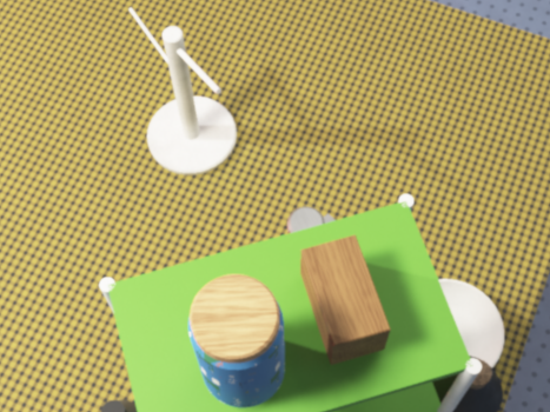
The jar at 238,339 sits 65 centimetres from the camera.
Seen from the camera, the block at 344,299 lies at a depth of 75 centimetres.
The surface at 200,97 lies at roughly 152 centimetres from the camera.
Looking through the camera, the surface at 424,296 is about 81 centimetres away.
Of the surface at 161,132 and the surface at 548,296, the one in front from the camera's view is the surface at 161,132.
Along the camera's viewing axis, the surface at 254,41 is 158 centimetres out.
